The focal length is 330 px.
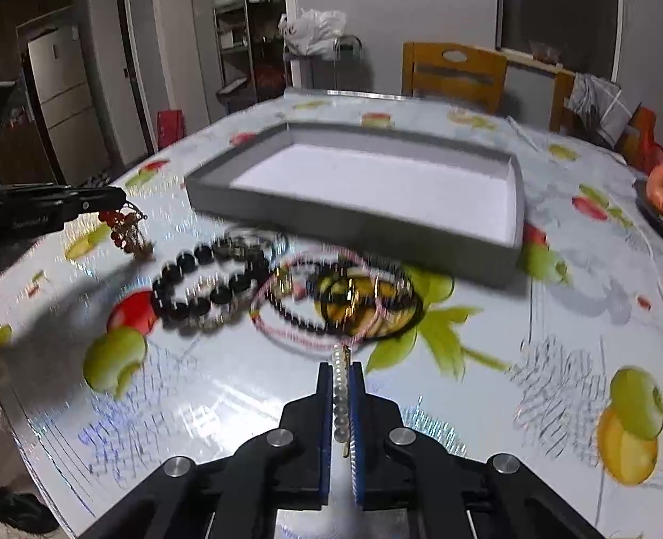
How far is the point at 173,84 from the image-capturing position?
193.2 cm

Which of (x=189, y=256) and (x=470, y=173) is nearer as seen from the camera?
(x=189, y=256)

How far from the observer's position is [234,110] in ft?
8.116

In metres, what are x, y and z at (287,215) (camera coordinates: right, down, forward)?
(-0.034, -0.043, 0.255)

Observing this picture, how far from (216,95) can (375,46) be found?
1650 mm

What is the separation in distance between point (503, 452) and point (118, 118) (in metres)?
3.651

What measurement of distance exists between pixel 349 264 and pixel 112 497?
209 mm

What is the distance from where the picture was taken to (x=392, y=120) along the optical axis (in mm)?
513

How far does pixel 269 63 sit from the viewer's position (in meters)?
2.268

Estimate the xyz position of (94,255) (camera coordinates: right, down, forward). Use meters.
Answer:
(-0.239, -0.019, 0.269)

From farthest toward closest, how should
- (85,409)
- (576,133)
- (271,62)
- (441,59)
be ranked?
(271,62) > (441,59) > (576,133) > (85,409)

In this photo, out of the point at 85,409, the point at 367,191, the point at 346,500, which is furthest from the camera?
the point at 367,191

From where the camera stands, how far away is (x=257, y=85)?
89.23 inches

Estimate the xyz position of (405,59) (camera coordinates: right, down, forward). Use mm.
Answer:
(288, -851, 1101)

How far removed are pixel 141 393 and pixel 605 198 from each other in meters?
0.538

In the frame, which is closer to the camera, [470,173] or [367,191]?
[367,191]

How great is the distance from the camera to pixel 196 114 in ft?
7.321

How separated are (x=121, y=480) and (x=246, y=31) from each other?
2.705 meters

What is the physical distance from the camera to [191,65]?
1986 millimetres

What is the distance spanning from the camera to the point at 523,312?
7.48 inches

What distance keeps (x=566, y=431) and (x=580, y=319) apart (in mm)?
91

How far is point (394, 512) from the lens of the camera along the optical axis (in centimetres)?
10.9
